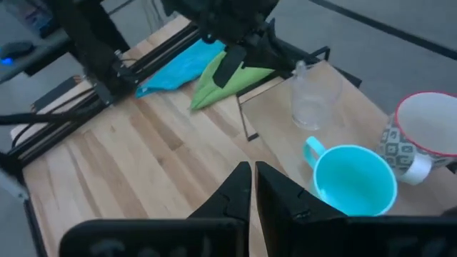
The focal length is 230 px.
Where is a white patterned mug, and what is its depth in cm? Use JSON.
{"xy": [416, 148], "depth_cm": 25.4}
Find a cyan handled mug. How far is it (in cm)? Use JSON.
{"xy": [353, 183], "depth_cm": 30.9}
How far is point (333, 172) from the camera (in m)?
0.31
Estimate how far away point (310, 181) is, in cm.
35.7
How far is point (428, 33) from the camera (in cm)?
168.0
